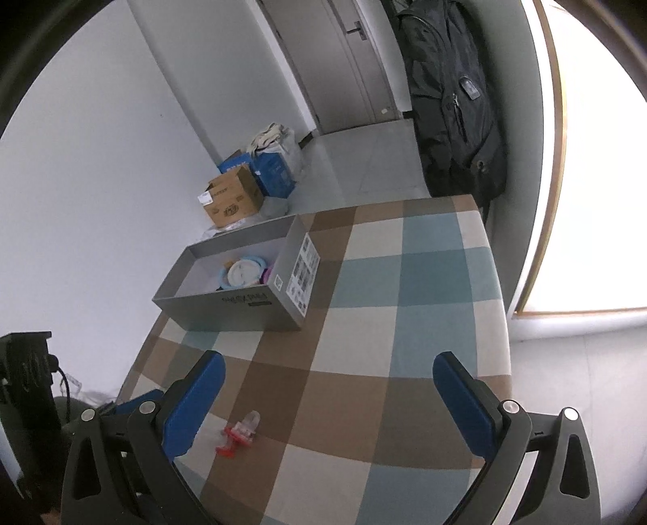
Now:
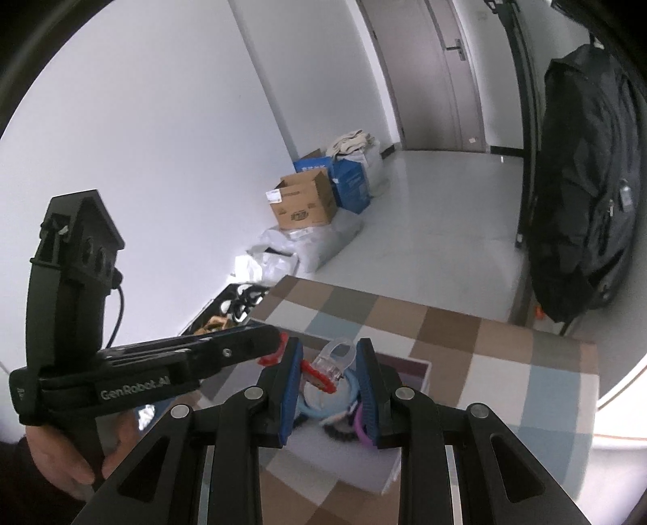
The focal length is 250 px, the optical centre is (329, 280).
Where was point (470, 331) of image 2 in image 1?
[349, 214]
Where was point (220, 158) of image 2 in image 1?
[152, 175]
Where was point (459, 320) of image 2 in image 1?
[340, 211]
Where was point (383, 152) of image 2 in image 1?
[302, 141]
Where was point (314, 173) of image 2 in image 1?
[237, 169]
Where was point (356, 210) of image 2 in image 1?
[282, 195]
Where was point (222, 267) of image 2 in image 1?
hidden
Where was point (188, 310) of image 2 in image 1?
[150, 320]
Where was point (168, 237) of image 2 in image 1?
[119, 255]
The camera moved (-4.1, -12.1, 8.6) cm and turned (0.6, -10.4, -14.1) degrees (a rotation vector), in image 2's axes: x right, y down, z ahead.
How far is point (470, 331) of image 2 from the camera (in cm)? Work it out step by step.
In image 1: (349, 214)
Lens distortion: too large to triangulate
Estimated depth ~ 22.5 cm
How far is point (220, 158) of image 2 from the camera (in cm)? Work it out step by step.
In image 1: (152, 175)
Lens distortion: too large to triangulate
Estimated depth ~ 91.5 cm
